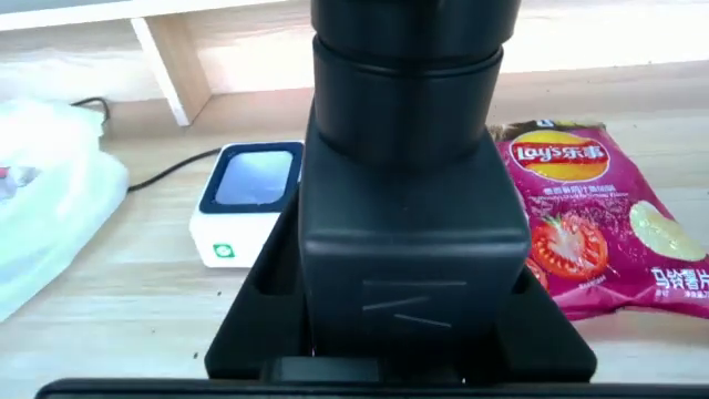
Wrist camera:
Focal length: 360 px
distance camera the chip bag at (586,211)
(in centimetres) Close to 26.3 centimetres.
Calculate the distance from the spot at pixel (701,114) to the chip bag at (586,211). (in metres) About 0.294 metres.
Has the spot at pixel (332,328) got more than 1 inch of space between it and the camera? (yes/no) Yes.
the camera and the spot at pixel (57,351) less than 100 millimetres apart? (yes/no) No.
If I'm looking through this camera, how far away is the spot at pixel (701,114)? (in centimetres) Around 41.1 centimetres.
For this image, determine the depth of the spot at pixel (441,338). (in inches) 2.9 inches or so.
